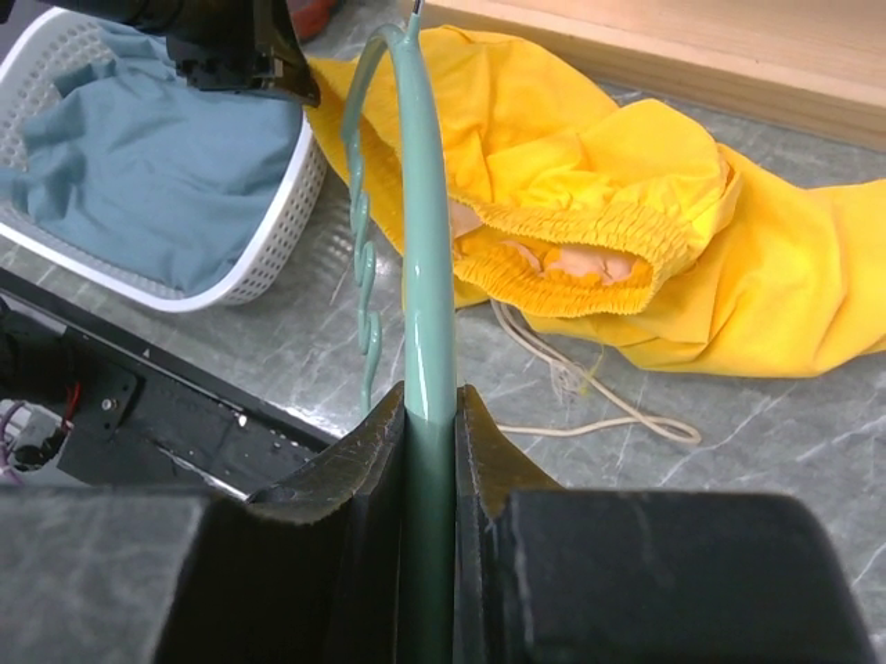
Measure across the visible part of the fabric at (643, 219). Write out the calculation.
Actual size ≈ 18.1 cm
Edge pixels: (603, 342), (679, 114)
Apparent size = sqrt((679 - 603)^2 + (342 - 114)^2) = 240 px
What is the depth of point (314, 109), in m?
0.415
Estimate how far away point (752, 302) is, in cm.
38.5
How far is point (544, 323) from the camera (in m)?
0.432
